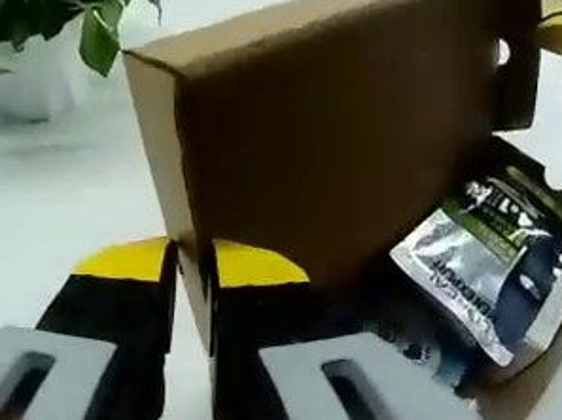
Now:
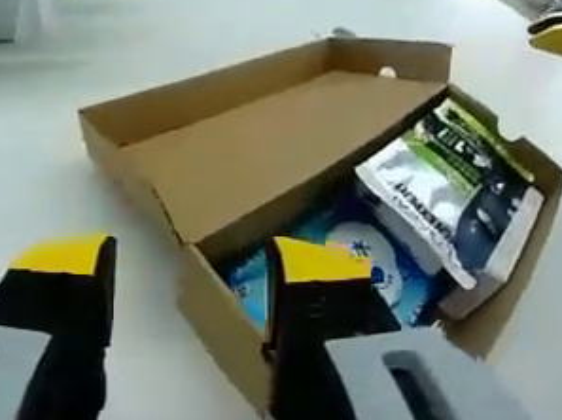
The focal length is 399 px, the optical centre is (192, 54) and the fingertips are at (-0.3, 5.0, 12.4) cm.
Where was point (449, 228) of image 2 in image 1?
[488, 302]
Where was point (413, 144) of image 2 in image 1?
[454, 213]
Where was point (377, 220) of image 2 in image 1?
[418, 293]
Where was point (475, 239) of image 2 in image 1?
[516, 308]
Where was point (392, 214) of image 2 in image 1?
[429, 295]
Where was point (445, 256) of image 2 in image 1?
[482, 333]
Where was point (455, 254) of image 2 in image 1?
[492, 329]
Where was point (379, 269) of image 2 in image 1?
[417, 344]
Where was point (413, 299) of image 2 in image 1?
[451, 373]
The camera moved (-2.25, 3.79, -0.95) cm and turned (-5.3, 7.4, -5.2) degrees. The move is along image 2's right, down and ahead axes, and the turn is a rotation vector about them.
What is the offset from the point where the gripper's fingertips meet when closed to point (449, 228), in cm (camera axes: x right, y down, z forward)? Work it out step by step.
Same point in image 1: (488, 302)
Lens distortion: too large to triangulate
Depth by eye ≈ 20.6 cm
Right of the camera ≈ 17.1 cm
Down from the camera ≈ 11.6 cm
Offset = (right, down, depth) − fingertips = (17.1, 11.6, 20.6) − (-0.3, 5.0, 12.4) = (17.4, 6.6, 8.2) cm
Is that point where the fingertips would close? no
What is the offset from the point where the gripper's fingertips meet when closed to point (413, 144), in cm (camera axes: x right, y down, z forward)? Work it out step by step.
Same point in image 1: (454, 213)
Lens distortion: too large to triangulate
Depth by eye ≈ 26.6 cm
Right of the camera ≈ 16.9 cm
Down from the camera ≈ 6.9 cm
Offset = (right, down, depth) − fingertips = (16.9, 6.9, 26.6) − (-0.3, 5.0, 12.4) = (17.2, 1.9, 14.2) cm
Is that point where the fingertips would close? no
